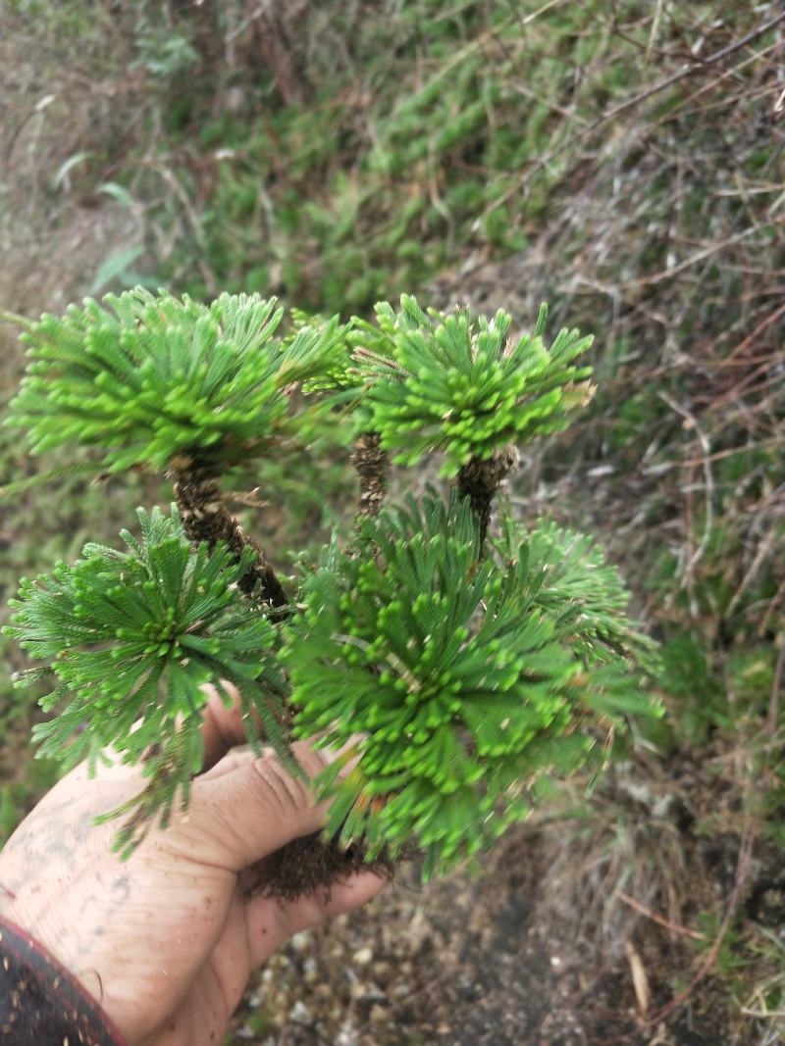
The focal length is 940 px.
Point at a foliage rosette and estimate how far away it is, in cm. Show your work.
Pixel: (443, 682)
Opposite edges: (408, 500), (474, 852)
Apparent size = √((474 − 408)² + (852 − 500)²) = 358 px
Actual size ≈ 12.1 cm
Distance = focal length × actual size / apparent size = 940 × 12.1 / 358 = 31.8 cm
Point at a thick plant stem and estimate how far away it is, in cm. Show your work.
Pixel: (222, 528)
Opposite edges: (175, 468), (282, 606)
Apparent size = √((282 − 175)² + (606 − 468)²) = 175 px
Actual size ≈ 6.3 cm
Distance = focal length × actual size / apparent size = 940 × 6.3 / 175 = 33.8 cm
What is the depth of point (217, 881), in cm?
47.6
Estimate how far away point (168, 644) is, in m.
0.332
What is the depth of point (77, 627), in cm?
33.7
